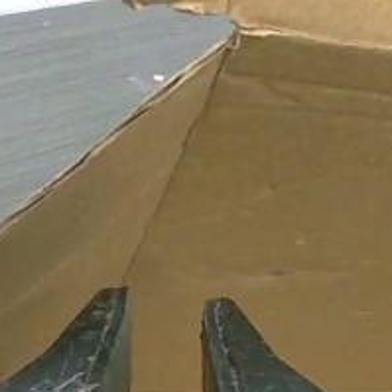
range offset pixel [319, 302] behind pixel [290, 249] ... 0.028 m
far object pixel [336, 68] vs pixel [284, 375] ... pixel [336, 68]
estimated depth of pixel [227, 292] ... 0.191 m
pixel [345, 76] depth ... 0.126 m
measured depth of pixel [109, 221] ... 0.143 m
